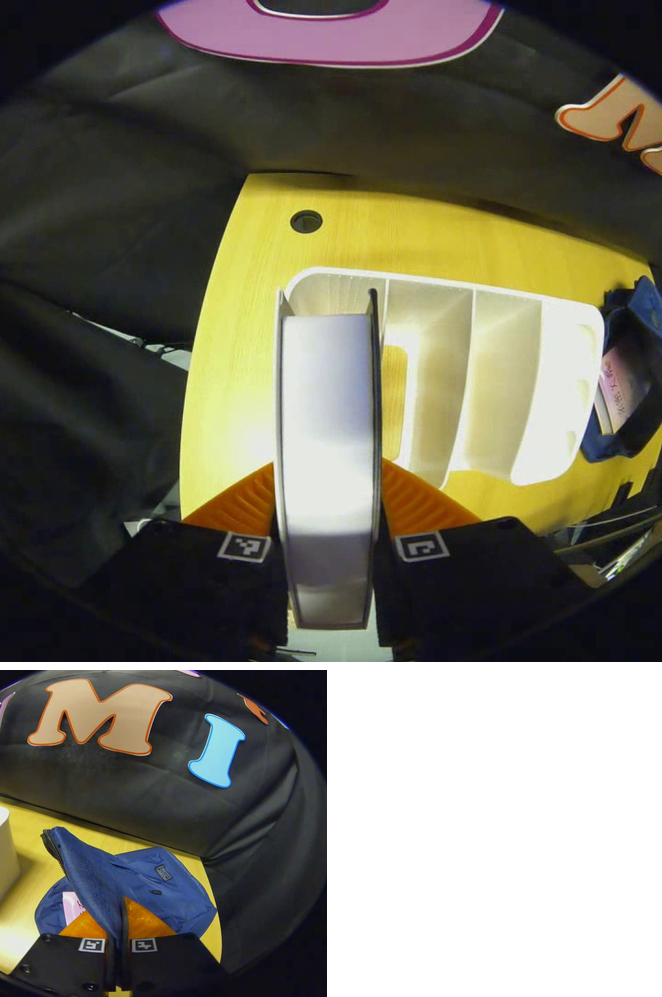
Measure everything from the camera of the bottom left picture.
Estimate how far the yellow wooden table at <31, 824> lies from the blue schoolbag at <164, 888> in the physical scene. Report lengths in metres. 0.505 m
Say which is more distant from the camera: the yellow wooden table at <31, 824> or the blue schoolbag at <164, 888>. The yellow wooden table
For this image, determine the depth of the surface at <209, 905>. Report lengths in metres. 0.304 m
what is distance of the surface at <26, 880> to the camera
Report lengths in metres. 0.210 m
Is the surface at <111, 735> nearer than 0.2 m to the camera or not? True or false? False
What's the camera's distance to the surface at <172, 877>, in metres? 0.348 m
